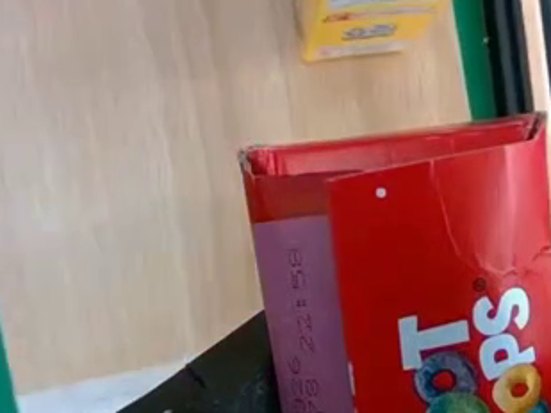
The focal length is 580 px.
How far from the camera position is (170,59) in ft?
0.785

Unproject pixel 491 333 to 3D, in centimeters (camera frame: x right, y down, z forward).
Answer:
(2.7, 1.6, 7.0)

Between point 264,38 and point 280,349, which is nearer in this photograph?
point 280,349

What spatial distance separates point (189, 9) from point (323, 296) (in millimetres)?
189

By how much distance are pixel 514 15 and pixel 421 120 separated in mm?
189

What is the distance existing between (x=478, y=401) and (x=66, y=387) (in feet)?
0.693

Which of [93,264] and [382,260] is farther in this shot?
[93,264]

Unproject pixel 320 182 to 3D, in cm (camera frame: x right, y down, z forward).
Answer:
(0.6, -0.3, 7.6)

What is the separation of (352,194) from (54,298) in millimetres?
201

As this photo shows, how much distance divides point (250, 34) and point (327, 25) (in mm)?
56

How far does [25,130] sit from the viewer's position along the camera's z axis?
0.788 feet

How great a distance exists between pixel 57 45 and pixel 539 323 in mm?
217

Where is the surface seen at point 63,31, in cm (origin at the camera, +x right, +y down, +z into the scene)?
(-7.9, -6.7, 23.8)

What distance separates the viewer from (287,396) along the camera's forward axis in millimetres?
81

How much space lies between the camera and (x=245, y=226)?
24.0 cm

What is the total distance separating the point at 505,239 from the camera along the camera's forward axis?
71 mm

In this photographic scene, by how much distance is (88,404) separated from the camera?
0.806 feet

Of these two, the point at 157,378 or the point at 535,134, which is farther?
the point at 157,378

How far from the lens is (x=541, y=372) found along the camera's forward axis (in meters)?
0.070

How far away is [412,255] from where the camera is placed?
0.072 m

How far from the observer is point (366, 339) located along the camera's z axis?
0.073 metres
